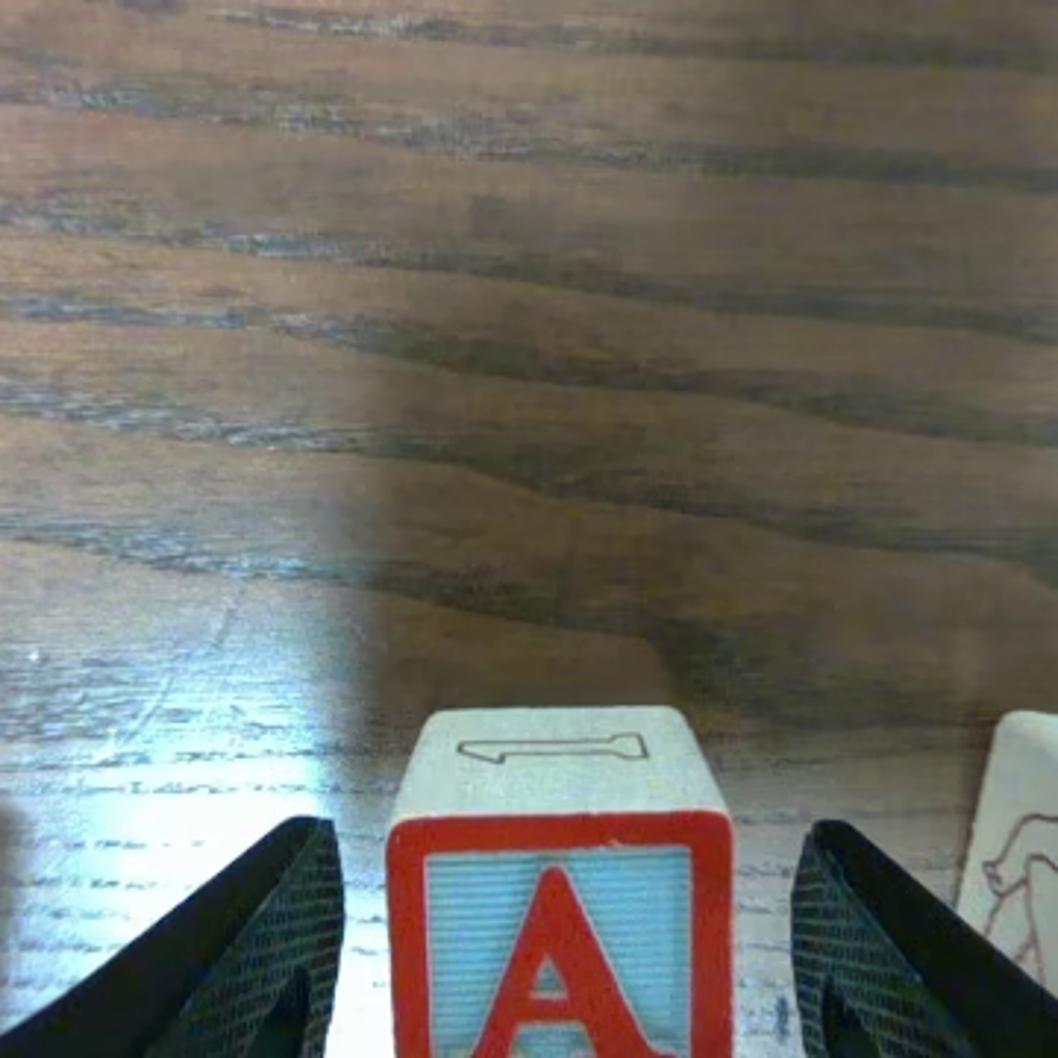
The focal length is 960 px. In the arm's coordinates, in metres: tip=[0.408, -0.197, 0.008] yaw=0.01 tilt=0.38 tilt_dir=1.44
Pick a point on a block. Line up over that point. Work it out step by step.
Block: pixel (559, 894)
Going straight down, the gripper lands at: (549, 867)
Offset right in the picture ≈ 0.000 m
Offset up in the picture ≈ 0.004 m
Picture right, in the arm's axes = (cos(yaw), sin(yaw)) = (cos(0.01), sin(0.01)) = (1.000, 0.010)
Picture up, in the arm's axes = (-sin(yaw), cos(yaw)) = (-0.010, 1.000)
Move = offset right × picture right + offset up × picture up = 0.000 × (1.000, 0.010) + 0.004 × (-0.010, 1.000) = (0.000, 0.004) m
Goal = tip + move = (0.408, -0.197) + (0.000, 0.004) = (0.408, -0.193) m
Distance to move = √(0.000² + 0.004²) = 0.004 m
Lined up before the move (within 0.02 m)? 0.004 < 0.02, so yes
